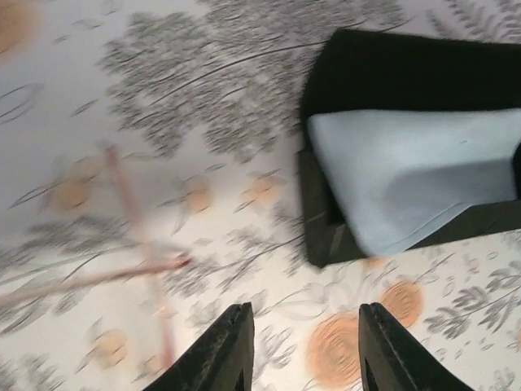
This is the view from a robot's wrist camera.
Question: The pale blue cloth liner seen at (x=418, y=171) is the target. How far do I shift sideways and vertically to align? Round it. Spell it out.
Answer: right: six centimetres / up: one centimetre

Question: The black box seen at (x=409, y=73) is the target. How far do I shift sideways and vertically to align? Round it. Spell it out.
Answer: right: four centimetres / up: five centimetres

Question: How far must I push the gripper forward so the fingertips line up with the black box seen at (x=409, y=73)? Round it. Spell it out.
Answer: nine centimetres

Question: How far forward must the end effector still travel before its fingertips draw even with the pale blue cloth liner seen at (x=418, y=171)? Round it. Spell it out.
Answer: ten centimetres

